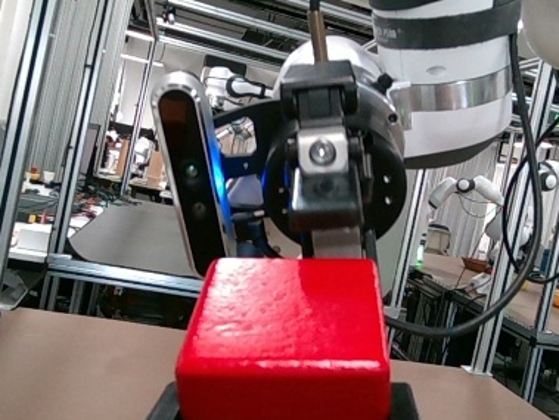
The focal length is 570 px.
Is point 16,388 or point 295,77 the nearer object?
point 295,77

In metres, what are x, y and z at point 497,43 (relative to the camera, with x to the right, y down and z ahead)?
(0.138, -0.105, 0.348)

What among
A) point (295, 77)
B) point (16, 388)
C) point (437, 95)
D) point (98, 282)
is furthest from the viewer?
point (98, 282)

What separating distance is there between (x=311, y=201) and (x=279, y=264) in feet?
0.150

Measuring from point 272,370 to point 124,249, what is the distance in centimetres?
206.8

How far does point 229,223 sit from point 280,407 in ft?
0.446

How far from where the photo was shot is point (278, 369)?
130 mm

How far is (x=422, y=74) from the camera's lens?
0.358 meters

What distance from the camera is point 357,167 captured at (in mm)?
219

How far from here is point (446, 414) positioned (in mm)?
1103

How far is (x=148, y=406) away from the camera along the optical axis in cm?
90.8

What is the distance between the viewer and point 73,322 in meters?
1.243

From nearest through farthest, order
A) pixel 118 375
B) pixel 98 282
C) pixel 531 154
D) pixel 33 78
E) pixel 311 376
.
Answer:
pixel 311 376, pixel 531 154, pixel 118 375, pixel 33 78, pixel 98 282

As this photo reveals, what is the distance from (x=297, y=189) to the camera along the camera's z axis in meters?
0.210

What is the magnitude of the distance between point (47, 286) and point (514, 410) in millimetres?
1371

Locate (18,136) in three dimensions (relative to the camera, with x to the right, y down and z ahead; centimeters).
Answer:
(-52.4, -15.0, 118.7)

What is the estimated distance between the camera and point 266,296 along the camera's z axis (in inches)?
6.03

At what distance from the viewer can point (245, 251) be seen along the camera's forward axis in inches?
10.59

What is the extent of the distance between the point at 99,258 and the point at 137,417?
3.604 feet

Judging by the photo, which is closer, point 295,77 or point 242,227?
point 295,77

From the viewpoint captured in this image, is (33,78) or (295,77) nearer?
(295,77)

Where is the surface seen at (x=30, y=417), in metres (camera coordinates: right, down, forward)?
(-0.338, 0.283, 0.808)

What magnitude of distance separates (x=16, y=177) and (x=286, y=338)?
1.191 metres
